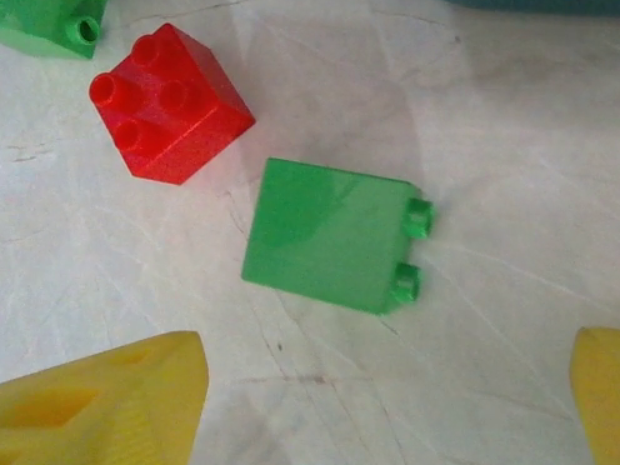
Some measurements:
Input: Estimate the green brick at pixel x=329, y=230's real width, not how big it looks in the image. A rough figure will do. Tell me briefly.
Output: Just about 40 millimetres.
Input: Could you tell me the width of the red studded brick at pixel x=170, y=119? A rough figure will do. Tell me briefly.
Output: I'd say 37 millimetres.
